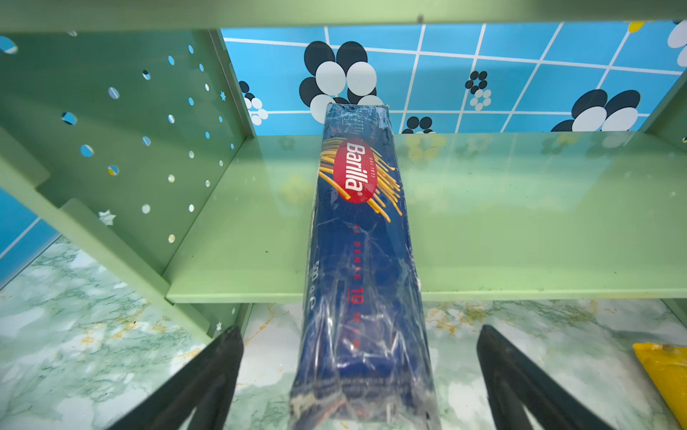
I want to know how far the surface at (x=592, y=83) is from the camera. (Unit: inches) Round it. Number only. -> 17
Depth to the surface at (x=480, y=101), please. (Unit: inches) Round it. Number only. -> 18
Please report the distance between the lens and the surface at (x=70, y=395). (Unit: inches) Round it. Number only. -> 9
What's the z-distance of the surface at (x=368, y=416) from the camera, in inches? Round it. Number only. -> 4
